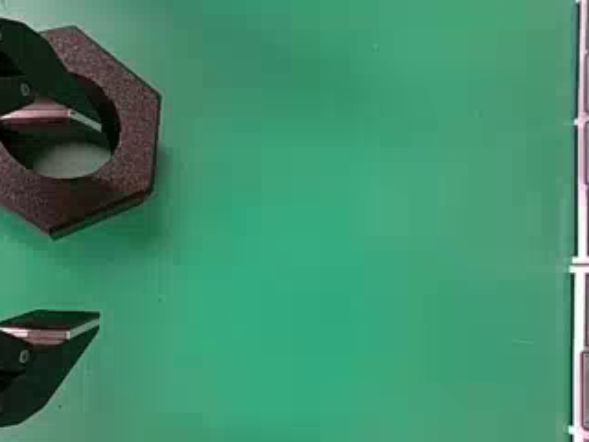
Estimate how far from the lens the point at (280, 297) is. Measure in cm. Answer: 27.3cm
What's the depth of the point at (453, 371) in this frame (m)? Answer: 0.343m
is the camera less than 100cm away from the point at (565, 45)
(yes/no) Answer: yes
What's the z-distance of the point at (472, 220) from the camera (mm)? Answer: 372mm
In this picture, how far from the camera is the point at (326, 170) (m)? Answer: 0.302m
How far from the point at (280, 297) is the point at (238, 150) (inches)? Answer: 4.1in
